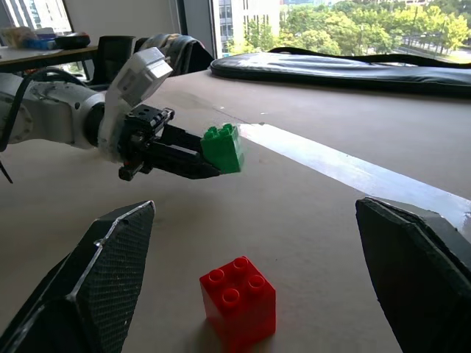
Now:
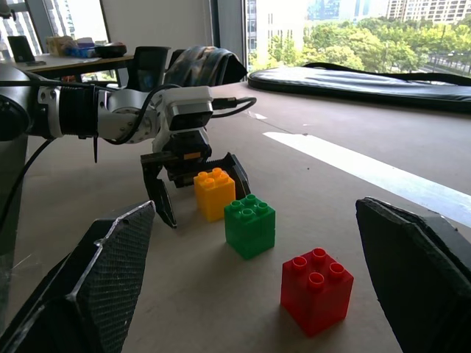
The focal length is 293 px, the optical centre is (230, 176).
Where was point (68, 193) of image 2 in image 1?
out of view
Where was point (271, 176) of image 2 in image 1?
hidden
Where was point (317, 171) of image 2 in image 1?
[267, 163]
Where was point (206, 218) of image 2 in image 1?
hidden
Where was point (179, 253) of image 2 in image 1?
hidden
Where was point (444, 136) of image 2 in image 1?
[403, 119]
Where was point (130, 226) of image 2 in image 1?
on the gripper
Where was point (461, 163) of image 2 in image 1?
[417, 148]
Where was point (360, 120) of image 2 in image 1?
[320, 106]
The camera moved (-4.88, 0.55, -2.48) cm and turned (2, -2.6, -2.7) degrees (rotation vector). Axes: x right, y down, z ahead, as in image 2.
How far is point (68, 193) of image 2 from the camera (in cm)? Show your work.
Same point in image 1: out of view, so can't triangulate
Depth by eye ≈ 34.3 cm
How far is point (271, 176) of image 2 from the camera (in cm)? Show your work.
Same point in image 1: hidden, so can't triangulate
Depth by eye ≈ 35.3 cm
